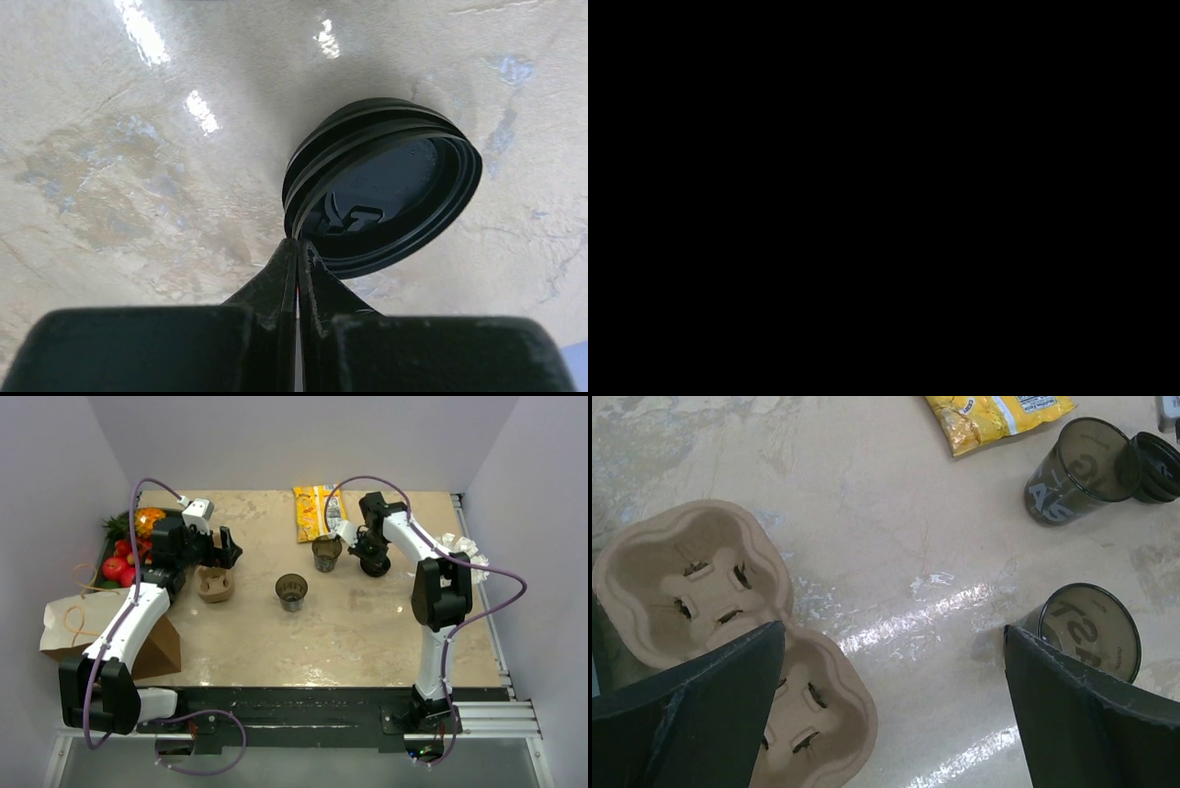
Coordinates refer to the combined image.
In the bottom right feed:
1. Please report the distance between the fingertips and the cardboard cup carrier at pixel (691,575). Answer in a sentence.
The distance from the fingertips to the cardboard cup carrier at pixel (691,575) is 8.4 inches.
